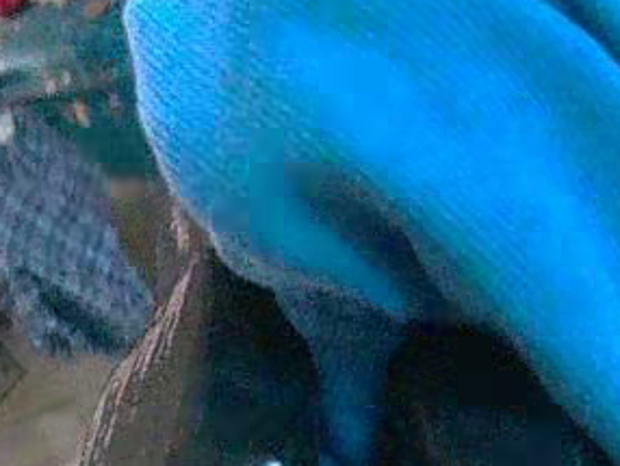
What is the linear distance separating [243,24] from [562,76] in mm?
24

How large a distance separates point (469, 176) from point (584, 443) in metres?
0.02

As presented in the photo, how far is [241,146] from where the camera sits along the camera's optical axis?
0.203 feet

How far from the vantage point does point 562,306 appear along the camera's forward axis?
6.5cm

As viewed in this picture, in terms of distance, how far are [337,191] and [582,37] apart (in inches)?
0.90

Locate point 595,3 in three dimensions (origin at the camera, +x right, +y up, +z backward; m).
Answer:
(0.023, 0.019, -0.072)

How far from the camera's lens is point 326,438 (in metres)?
0.07

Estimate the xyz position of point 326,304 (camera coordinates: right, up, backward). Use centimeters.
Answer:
(0.1, -0.5, -6.6)

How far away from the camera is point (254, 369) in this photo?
0.06 meters

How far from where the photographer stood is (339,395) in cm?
6.9

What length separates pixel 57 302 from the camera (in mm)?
849

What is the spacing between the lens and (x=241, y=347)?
0.210ft

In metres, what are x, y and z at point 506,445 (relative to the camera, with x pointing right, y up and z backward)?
(0.013, -0.014, -0.062)

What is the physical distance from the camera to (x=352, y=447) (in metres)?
0.07

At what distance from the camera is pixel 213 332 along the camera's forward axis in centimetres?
6.4

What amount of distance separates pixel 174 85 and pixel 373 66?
0.01 meters
